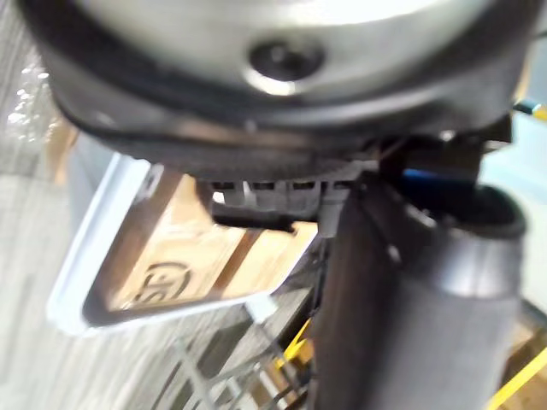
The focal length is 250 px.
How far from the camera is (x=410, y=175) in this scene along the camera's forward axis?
0.053 meters

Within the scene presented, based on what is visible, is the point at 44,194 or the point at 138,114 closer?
the point at 138,114

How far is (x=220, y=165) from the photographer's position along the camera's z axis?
2.71 inches

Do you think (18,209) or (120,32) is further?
(18,209)

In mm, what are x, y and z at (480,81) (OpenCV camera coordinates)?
(33, -24, 43)

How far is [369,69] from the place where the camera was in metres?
0.044

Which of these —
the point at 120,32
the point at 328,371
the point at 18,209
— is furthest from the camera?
the point at 18,209

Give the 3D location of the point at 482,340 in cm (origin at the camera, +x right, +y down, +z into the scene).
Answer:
(3.3, 2.0, 4.2)

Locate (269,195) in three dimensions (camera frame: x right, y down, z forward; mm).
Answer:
(-6, -10, 106)

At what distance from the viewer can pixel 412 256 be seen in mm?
44

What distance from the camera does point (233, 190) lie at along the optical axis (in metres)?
0.106

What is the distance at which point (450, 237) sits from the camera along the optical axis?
1.65 inches

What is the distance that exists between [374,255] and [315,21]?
0.136ft

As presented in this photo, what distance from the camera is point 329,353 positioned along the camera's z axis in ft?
0.210

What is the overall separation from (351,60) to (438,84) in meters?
0.015

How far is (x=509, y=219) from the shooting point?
0.153 feet

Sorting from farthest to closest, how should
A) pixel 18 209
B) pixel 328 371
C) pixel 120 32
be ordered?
pixel 18 209 → pixel 328 371 → pixel 120 32

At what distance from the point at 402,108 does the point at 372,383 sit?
0.054m

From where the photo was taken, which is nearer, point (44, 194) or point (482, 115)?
point (482, 115)

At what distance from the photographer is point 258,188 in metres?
0.103

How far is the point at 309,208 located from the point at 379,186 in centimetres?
6.1
